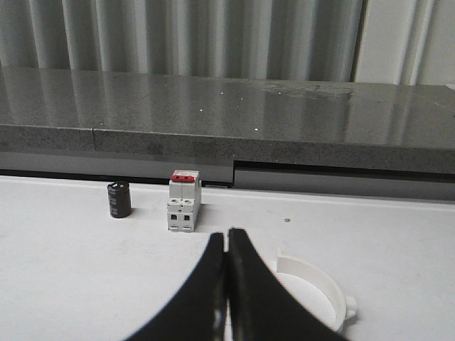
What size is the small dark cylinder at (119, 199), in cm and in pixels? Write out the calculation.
Actual size: about 5.1 cm
Endpoints: (117, 182), (121, 217)
Size in pixels = sqrt((121 - 117)^2 + (217 - 182)^2) = 35 px
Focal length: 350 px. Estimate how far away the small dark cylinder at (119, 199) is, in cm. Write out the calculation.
Depth = focal length * actual size / size in pixels = 350 * 5.1 / 35 = 51.0 cm
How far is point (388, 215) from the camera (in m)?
0.531
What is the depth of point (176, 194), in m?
0.470
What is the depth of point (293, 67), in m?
1.039
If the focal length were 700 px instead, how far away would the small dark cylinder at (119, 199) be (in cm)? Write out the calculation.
Depth = focal length * actual size / size in pixels = 700 * 5.1 / 35 = 102.0 cm
